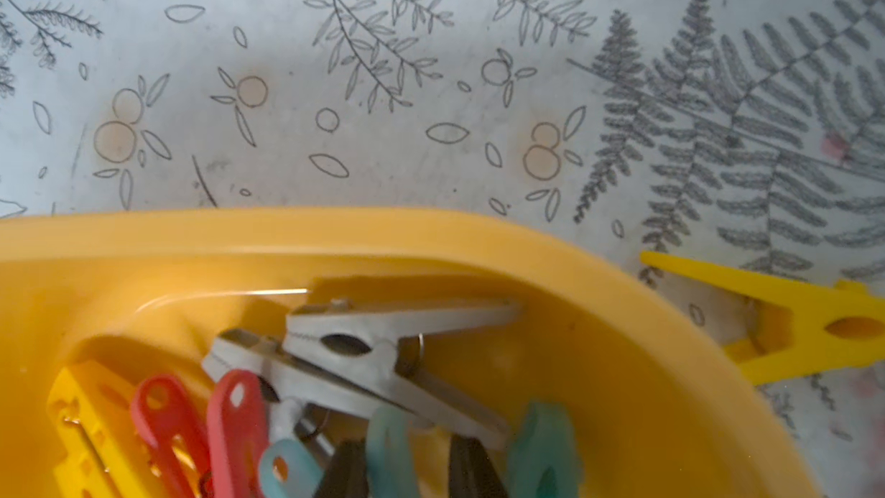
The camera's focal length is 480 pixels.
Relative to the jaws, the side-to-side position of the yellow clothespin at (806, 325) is 8 cm to the right.
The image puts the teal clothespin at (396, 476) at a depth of 9 cm.
